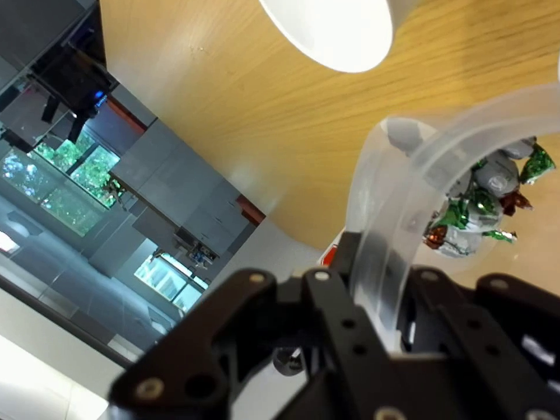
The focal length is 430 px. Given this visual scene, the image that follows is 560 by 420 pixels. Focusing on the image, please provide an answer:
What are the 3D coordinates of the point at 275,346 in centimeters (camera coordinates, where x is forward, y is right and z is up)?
(12.3, -0.1, -3.9)

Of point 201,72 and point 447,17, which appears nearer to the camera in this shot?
point 447,17

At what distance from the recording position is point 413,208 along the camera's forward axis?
0.420ft

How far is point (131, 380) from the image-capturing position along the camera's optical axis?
0.086m

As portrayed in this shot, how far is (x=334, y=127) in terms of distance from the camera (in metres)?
0.581

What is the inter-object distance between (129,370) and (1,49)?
4.515 m

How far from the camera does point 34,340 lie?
2226 mm

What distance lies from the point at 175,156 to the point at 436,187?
13.643 feet

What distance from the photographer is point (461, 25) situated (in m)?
0.297

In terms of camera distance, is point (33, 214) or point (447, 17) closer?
point (447, 17)

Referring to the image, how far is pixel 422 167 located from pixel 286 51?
0.407 m

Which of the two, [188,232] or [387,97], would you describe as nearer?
[387,97]

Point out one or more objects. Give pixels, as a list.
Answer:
- translucent lunch box (557, 216)

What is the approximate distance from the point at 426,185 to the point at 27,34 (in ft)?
14.872

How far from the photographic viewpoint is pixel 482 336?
93mm

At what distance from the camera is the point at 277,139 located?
79.5cm

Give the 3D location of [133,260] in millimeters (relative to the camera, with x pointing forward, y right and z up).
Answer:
(4317, -1478, -508)

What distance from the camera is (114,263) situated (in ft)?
14.072
